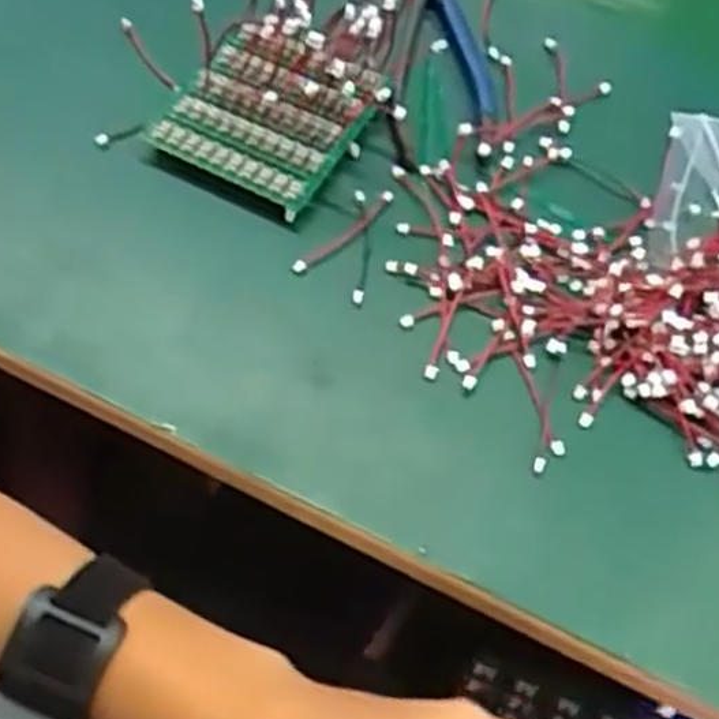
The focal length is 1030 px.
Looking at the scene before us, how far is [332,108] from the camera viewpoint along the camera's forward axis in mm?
454

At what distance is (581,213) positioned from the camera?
0.45 m

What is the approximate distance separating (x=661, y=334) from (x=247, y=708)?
21.3cm

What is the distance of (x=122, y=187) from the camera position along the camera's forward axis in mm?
458

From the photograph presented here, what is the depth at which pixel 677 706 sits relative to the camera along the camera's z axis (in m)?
0.35

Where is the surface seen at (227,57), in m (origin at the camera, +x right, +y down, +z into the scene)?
(-0.061, -0.138, 0.477)

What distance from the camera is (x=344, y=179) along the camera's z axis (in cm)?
45.4

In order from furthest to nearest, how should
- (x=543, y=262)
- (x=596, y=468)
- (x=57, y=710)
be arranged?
(x=543, y=262) > (x=596, y=468) > (x=57, y=710)

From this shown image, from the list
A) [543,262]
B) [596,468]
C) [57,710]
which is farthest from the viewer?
[543,262]

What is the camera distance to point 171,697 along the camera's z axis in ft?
1.12

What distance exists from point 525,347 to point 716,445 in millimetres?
81

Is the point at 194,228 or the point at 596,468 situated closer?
the point at 596,468

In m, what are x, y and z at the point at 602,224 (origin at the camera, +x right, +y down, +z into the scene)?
(0.103, -0.057, 0.446)

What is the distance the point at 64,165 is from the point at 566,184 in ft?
0.74

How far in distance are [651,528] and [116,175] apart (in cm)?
27.2

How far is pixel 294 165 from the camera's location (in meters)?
0.45

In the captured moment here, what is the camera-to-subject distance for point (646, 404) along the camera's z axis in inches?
15.90

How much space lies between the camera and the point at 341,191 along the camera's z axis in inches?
17.79

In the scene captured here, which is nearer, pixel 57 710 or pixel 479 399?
pixel 57 710

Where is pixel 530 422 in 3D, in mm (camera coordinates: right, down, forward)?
(66, 24, 402)

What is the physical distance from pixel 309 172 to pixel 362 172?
0.03m

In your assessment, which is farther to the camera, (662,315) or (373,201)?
(373,201)

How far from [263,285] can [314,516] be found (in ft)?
0.35
